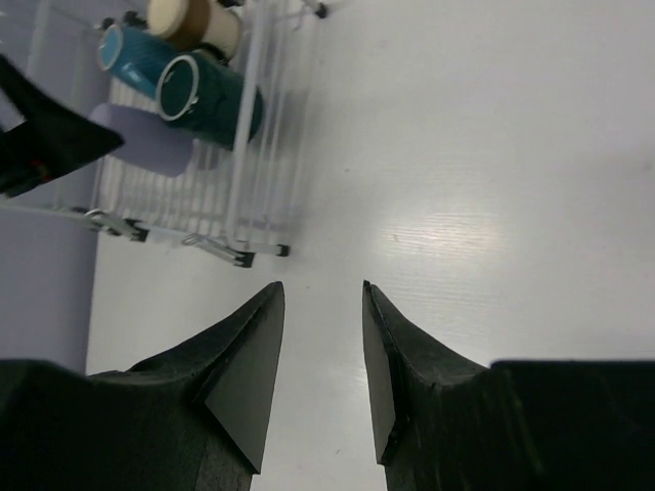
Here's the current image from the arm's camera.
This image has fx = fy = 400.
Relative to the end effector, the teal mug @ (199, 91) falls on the left.
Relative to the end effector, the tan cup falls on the left.
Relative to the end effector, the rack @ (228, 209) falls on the left.
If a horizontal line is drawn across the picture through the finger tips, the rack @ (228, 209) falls above it.
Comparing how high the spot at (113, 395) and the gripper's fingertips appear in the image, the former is lower.
